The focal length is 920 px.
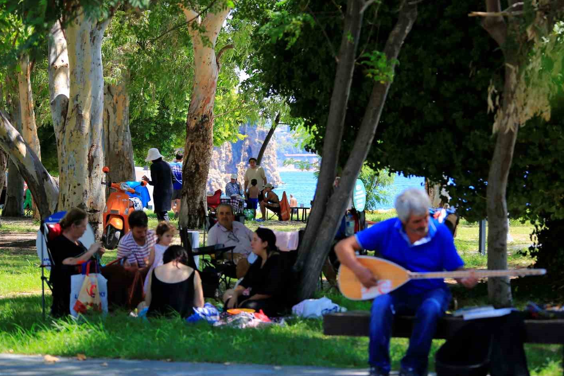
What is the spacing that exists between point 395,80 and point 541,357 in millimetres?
4510

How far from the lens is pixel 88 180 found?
15874mm

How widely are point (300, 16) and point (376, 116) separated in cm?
138

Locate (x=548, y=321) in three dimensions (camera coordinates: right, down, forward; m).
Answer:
(1.74, 0.87, 6.00)

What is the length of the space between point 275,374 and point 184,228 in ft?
17.6

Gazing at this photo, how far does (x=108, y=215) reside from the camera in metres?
16.6

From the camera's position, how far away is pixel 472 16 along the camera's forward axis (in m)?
10.3

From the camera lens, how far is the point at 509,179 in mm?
10671

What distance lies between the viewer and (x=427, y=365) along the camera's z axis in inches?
249

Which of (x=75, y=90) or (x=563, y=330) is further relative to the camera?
(x=75, y=90)

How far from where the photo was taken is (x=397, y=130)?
10950 millimetres

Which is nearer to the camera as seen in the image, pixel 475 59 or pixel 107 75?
pixel 475 59

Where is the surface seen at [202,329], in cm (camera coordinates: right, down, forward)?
(-71, 126, 825)

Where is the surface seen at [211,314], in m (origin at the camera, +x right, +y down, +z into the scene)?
(-0.67, 1.19, 8.68)

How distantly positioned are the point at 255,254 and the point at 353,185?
137 cm

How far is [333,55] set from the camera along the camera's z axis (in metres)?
9.91

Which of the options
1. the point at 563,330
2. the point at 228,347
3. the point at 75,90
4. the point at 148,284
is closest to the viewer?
the point at 563,330

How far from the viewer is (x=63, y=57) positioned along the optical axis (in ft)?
56.9

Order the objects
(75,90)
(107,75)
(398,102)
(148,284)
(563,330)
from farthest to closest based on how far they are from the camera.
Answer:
(107,75) → (75,90) → (398,102) → (148,284) → (563,330)

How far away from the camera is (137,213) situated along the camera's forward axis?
10.1 m

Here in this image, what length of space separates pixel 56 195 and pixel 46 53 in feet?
25.7

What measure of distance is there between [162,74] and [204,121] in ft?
12.5

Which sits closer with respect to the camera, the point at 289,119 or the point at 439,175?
the point at 439,175
